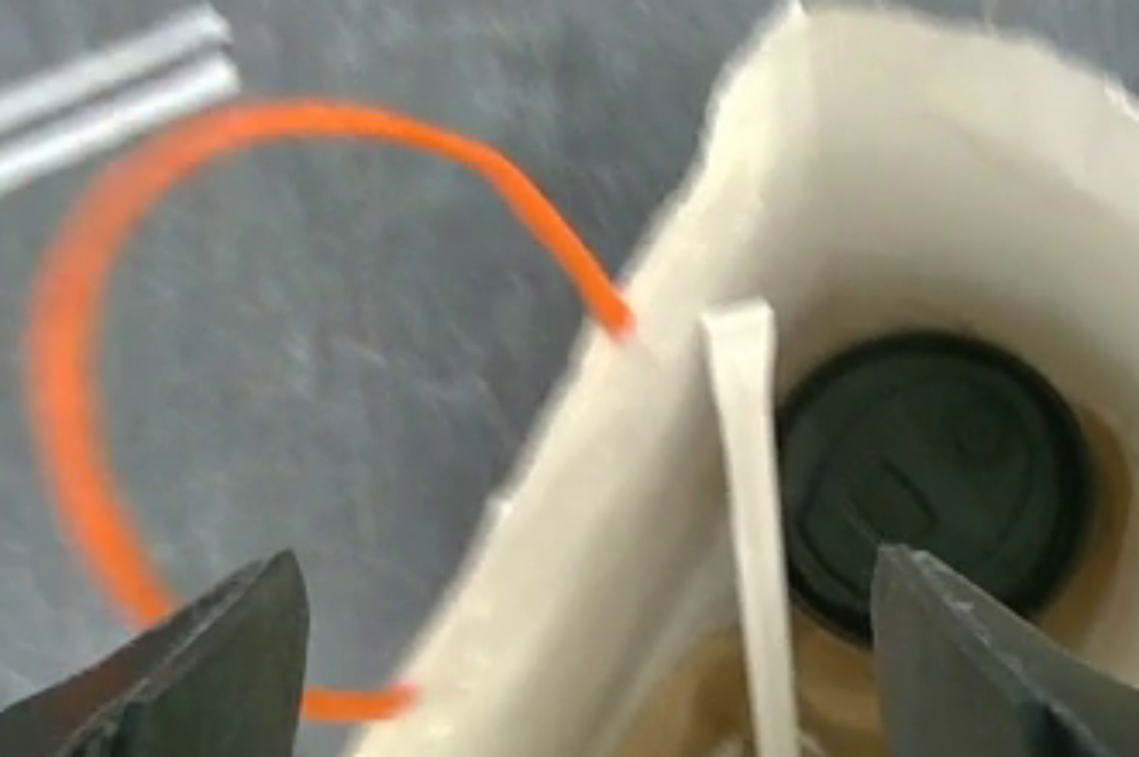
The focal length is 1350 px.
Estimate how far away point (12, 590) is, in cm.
54.6
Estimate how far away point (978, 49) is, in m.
0.224
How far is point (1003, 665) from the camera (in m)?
0.106
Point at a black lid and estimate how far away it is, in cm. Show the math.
Pixel: (937, 445)
Opposite edges: (787, 506), (1085, 450)
Size in the image = sqrt((1085 - 787)**2 + (506 - 450)**2) = 303 px
Physical size ~ 7.8 cm
Distance from the camera = focal length * physical size / size in the image = 1350 * 7.8 / 303 = 34.8 cm
